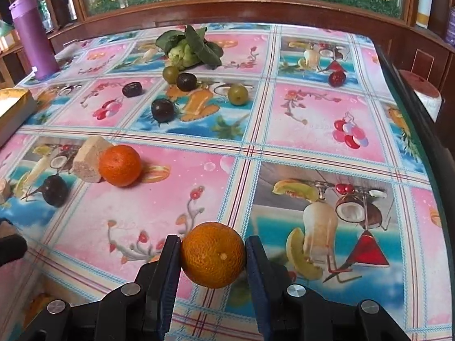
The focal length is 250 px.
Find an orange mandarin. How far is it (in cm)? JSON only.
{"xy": [214, 255], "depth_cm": 10.7}
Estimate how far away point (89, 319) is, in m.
0.066
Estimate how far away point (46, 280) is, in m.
0.153
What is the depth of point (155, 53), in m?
0.420
